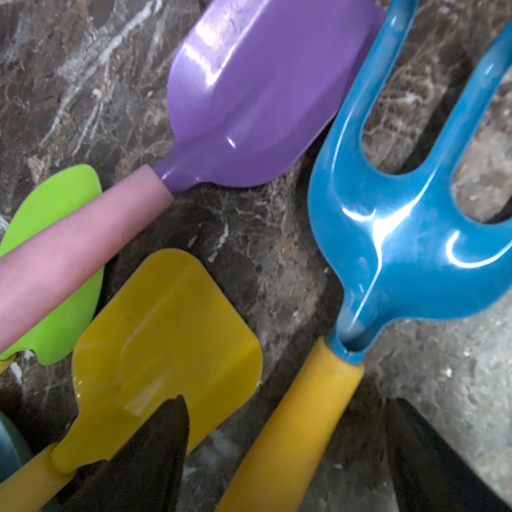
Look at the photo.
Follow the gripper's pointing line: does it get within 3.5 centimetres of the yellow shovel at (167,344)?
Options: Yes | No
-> No
